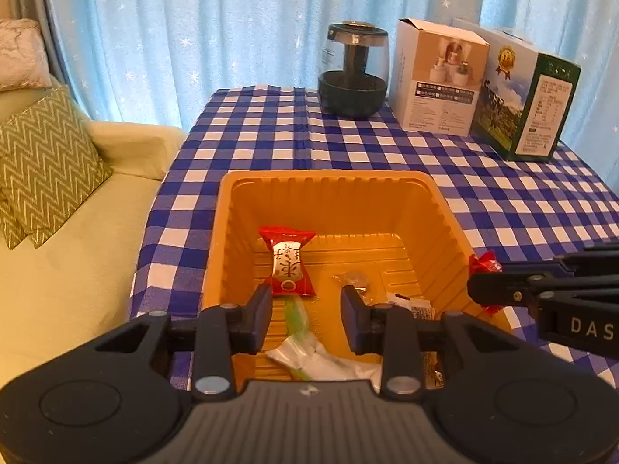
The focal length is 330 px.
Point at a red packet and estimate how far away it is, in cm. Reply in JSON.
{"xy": [289, 278], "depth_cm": 27.5}
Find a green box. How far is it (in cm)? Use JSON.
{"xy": [529, 87], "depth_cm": 39.7}
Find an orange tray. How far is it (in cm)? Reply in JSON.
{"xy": [391, 226], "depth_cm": 34.7}
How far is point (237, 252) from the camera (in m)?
0.265
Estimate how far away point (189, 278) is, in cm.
28.6
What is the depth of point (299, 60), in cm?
79.9
